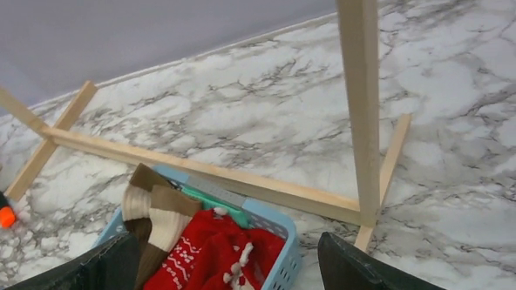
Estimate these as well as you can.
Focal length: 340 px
1. If air were blown at the wooden post at (356, 0) from the outside inward toward the photo's middle, which way would the wooden post at (356, 0) be pushed, left or right?
left
2. Want the wooden post at (356, 0) closer to the image centre? Push it from which side, left or right?
right
